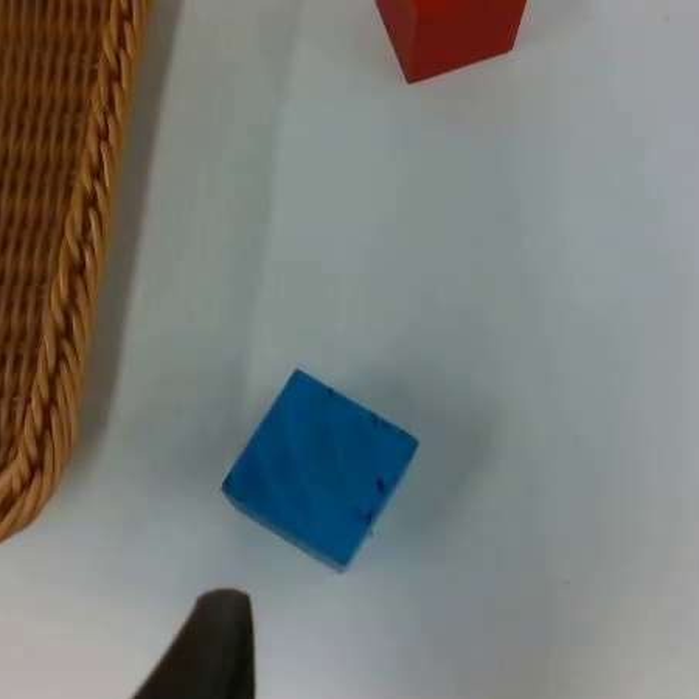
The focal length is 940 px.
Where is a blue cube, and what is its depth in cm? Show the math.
Location: (320, 466)
Edges: (278, 535), (359, 405)
Apparent size = sqrt((359 - 278)^2 + (535 - 405)^2) = 153 px
Physical size: about 5.2 cm
Depth = focal length * physical size / apparent size = 940 * 5.2 / 153 = 31.9 cm
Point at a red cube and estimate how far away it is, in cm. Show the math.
Location: (452, 31)
Edges: (390, 41), (514, 41)
Apparent size = 514 - 390 = 124 px
Physical size: about 5.2 cm
Depth = focal length * physical size / apparent size = 940 * 5.2 / 124 = 39.4 cm
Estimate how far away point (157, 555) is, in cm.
35.9
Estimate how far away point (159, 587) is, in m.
0.356
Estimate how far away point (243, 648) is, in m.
0.099
